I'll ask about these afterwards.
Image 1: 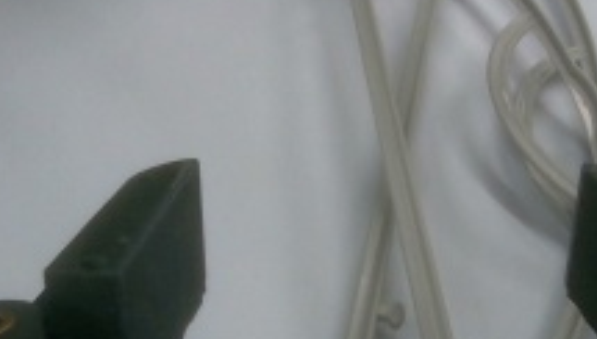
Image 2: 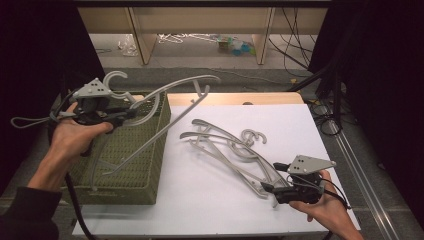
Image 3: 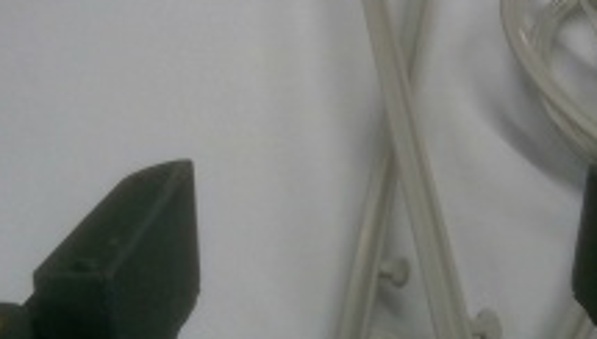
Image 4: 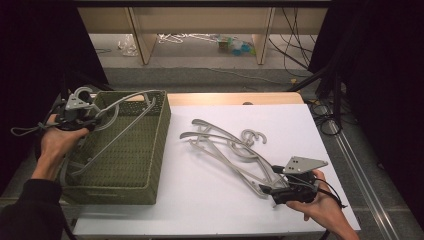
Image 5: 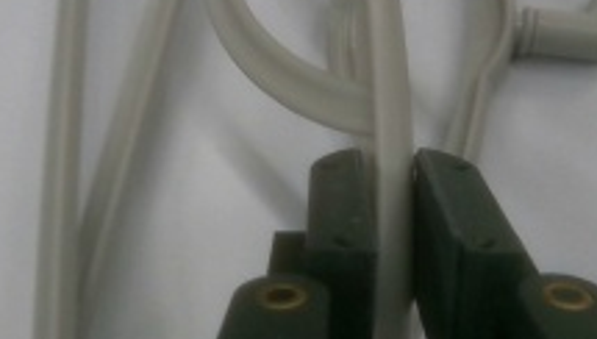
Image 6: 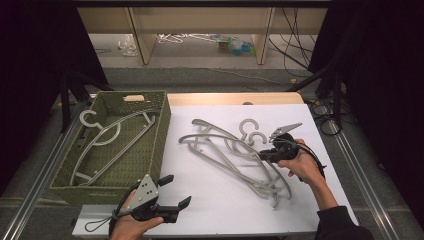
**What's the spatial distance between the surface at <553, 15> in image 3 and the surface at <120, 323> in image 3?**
25.9 cm

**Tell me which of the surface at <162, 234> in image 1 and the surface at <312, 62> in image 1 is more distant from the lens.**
the surface at <312, 62> in image 1

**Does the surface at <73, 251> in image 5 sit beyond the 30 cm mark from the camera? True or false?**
false

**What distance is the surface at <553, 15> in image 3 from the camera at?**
27.1 cm

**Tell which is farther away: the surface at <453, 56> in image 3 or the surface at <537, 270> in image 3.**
the surface at <453, 56> in image 3

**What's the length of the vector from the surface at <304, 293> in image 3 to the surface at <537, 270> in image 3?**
8.3 cm

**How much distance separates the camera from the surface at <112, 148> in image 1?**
28.5 cm

